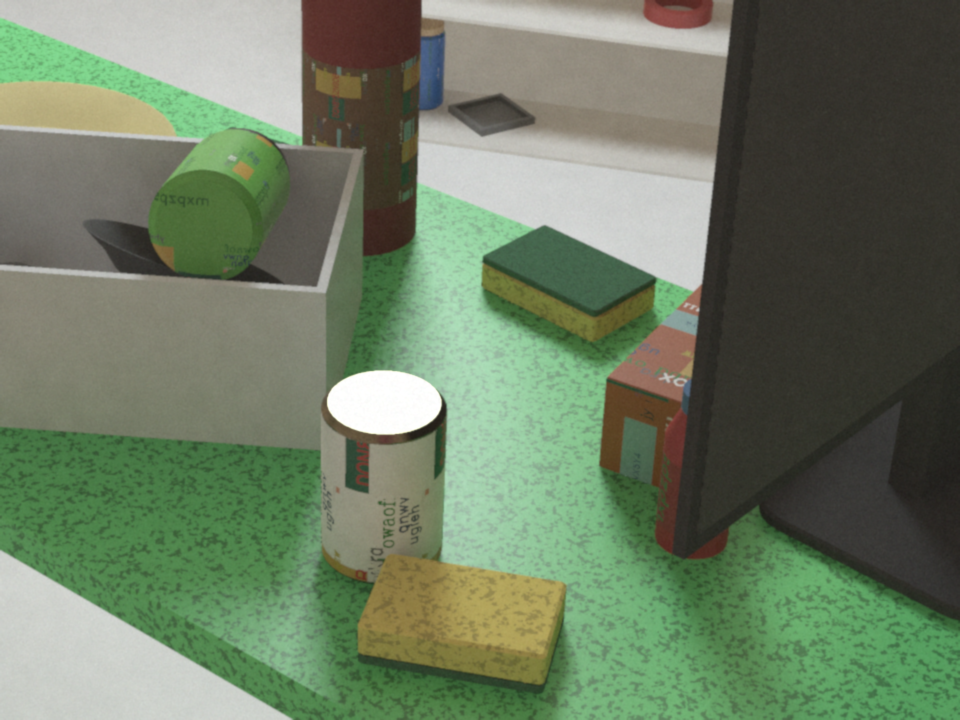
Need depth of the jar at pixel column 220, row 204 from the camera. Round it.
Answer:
In this image, the depth of the jar at pixel column 220, row 204 is roughly 4 ft.
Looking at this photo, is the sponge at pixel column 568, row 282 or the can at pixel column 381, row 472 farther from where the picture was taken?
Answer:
Seen from the camera, of the sponge at pixel column 568, row 282 and the can at pixel column 381, row 472 the further one is the sponge.
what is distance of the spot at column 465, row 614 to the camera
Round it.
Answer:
In camera coordinates, the spot at column 465, row 614 has a depth of 4 ft.
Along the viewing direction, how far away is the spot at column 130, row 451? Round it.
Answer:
The spot at column 130, row 451 sits 4 ft from the camera.
